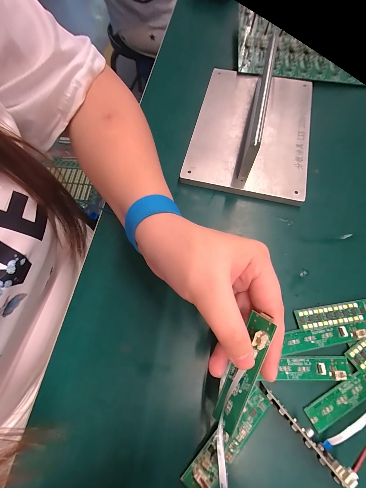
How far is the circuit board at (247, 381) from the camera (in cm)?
13.7
